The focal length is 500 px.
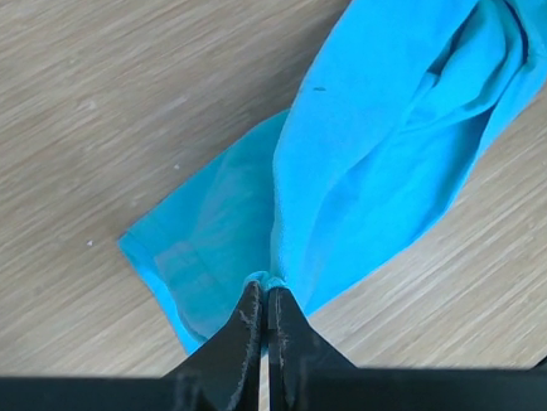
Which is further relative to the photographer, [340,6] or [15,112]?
[340,6]

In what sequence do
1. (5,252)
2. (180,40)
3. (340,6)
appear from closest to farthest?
(5,252) → (180,40) → (340,6)

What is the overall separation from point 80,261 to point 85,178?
0.192 feet

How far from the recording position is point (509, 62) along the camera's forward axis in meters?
0.401

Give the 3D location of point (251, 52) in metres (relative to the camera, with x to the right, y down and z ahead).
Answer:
(-0.017, -0.116, 0.382)

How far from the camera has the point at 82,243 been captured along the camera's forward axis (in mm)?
347

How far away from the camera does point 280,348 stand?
0.309ft

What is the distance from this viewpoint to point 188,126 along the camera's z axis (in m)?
0.368

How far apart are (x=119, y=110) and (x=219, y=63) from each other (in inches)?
3.22

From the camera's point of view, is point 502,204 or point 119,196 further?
point 502,204

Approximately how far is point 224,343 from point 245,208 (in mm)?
255

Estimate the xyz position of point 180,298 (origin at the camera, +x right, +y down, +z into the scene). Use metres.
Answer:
(-0.065, 0.065, 0.344)

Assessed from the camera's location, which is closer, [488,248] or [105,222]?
[105,222]

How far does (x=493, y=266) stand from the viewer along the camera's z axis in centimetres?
42.1

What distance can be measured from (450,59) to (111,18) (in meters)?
0.252

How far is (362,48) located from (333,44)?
0.022 meters

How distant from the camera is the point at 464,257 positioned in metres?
0.415

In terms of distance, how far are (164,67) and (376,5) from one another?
16.2 centimetres

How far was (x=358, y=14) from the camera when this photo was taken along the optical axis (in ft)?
1.198

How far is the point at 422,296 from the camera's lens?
0.405 metres

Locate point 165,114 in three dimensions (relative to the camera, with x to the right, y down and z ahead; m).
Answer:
(-0.078, -0.066, 0.365)

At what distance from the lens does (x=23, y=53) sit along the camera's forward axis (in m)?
0.345

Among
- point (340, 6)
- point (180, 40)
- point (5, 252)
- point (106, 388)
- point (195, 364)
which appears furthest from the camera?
point (340, 6)
